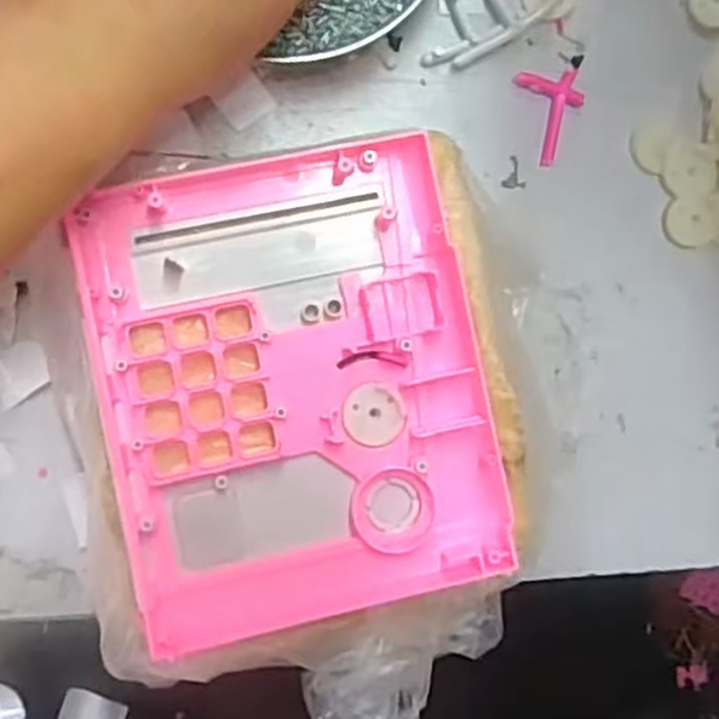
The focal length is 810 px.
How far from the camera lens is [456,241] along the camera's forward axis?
0.296 m

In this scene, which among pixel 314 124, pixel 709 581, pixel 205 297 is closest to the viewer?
pixel 205 297

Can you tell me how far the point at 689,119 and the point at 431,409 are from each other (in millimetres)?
174

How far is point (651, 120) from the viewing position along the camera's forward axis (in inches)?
13.55

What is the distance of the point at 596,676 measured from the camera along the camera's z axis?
2.165 ft

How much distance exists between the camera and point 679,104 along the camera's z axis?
0.345 metres

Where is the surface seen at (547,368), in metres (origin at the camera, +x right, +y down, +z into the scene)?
(0.080, 0.003, 0.345)

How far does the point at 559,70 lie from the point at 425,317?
12.8 centimetres

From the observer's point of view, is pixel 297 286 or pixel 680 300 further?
pixel 680 300

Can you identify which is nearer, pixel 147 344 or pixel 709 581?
pixel 147 344

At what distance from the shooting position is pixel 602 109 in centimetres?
34.2

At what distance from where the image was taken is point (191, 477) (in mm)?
296

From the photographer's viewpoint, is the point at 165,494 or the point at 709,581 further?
the point at 709,581

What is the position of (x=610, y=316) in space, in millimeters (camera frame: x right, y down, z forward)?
(107, -19, 346)

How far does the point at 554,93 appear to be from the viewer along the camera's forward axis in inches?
13.27

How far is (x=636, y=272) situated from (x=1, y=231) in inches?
9.78

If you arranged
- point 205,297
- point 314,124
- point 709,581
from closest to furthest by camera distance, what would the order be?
point 205,297 → point 314,124 → point 709,581

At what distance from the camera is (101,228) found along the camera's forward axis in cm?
28.6

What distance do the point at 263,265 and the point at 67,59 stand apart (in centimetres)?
10.2

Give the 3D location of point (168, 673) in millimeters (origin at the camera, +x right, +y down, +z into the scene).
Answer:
(-67, 109, 296)

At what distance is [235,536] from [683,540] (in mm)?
192

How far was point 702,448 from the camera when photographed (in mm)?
356

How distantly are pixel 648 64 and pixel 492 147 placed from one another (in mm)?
79
